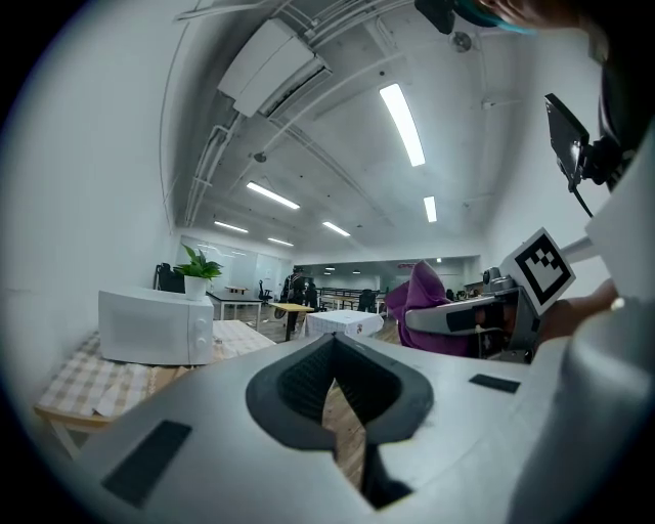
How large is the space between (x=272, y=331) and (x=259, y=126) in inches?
160.24

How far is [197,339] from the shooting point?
0.433 m

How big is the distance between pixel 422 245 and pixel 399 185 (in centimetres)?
237.9

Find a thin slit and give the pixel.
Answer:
(346, 434)

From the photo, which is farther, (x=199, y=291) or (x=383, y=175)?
(x=383, y=175)

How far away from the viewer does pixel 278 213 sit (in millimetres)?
5516

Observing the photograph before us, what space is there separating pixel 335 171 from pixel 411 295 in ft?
10.655

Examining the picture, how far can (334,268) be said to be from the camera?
6.339m

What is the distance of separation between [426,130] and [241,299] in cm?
408.6

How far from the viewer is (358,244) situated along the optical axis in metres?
5.714

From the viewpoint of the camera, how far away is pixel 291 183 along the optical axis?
373.9cm

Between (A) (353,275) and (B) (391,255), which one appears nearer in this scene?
(B) (391,255)

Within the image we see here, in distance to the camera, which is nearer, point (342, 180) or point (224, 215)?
point (342, 180)

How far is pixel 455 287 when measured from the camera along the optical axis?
187.07 inches

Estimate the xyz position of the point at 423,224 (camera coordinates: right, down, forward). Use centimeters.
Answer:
(310.9, -114.3, 464.7)

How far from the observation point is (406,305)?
16.9 centimetres

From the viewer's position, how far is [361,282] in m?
5.741

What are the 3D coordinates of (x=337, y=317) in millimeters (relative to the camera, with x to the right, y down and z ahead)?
(87, 706, 1777)
